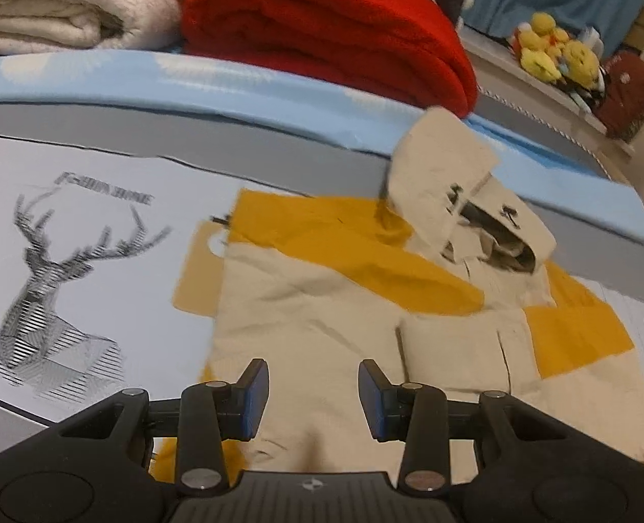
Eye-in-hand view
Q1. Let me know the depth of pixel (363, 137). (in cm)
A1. 59.9

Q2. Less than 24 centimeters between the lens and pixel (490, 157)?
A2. no

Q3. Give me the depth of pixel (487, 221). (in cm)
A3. 48.3

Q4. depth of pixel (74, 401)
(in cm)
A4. 23.2

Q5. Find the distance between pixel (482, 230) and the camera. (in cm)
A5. 48.8

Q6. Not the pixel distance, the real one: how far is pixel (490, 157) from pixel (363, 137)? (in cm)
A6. 21.4

